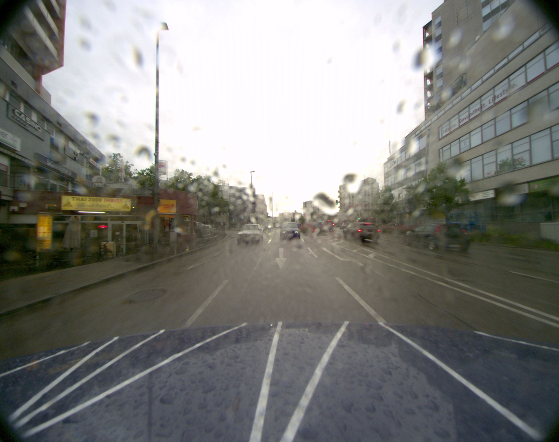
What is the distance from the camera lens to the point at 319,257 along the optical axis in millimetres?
8860

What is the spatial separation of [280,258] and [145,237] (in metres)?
9.23

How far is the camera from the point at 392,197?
133ft

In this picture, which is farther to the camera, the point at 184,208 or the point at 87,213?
the point at 184,208

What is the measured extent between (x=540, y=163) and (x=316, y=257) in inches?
977

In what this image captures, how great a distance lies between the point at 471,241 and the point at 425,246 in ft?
6.99

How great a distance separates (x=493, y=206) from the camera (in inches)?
1124

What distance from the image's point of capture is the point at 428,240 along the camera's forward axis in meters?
10.5

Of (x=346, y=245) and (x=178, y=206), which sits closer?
(x=346, y=245)

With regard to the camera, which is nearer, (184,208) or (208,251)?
(208,251)

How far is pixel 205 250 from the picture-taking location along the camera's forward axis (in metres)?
11.8

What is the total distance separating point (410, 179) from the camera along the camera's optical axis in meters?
38.3

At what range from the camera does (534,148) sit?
18482 mm

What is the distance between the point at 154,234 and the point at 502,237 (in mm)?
21532

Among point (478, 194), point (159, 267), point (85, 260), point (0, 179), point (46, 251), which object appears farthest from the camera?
point (478, 194)

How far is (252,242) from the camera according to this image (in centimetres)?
1430

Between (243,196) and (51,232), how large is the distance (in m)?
62.8

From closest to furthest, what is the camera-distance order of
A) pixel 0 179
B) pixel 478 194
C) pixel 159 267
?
pixel 159 267 < pixel 0 179 < pixel 478 194

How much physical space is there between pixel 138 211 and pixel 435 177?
31653 mm

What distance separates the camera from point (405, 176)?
41.0 metres

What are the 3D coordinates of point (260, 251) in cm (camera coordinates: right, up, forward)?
(-114, -157, 1092)

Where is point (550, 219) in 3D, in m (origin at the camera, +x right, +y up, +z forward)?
(25.31, 0.31, 18.39)

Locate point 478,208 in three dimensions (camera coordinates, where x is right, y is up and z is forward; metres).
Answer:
(29.00, 2.16, 28.81)
